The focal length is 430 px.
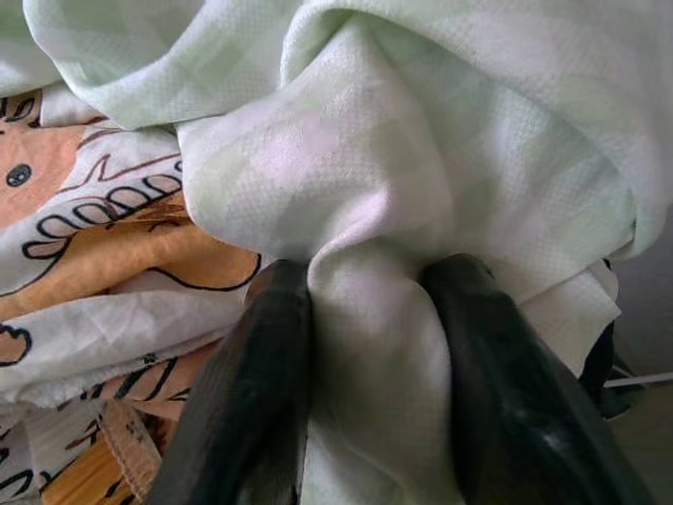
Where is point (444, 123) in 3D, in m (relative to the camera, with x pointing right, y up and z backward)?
(0.021, 0.024, -0.084)

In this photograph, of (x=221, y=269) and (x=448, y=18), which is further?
(x=221, y=269)

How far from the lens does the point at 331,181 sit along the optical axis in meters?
0.07

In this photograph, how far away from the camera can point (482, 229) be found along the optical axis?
0.297ft

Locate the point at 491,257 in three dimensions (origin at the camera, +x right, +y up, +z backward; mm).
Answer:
(33, -3, -93)

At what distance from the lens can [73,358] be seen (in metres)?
0.09

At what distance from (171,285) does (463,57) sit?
2.99 inches

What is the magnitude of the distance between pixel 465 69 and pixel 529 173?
0.078ft

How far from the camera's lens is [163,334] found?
0.09m

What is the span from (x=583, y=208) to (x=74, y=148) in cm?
12.5

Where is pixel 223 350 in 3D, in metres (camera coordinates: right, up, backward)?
(-0.017, -0.015, -0.062)

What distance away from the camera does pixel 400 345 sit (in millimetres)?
70

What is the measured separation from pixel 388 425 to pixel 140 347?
54 mm

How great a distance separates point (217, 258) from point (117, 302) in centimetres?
2.3

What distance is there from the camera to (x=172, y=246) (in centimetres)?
9.6

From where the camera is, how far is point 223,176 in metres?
0.08

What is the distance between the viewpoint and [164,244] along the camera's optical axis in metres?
0.10

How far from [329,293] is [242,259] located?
0.03 m

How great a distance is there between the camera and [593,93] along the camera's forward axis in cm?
7.2
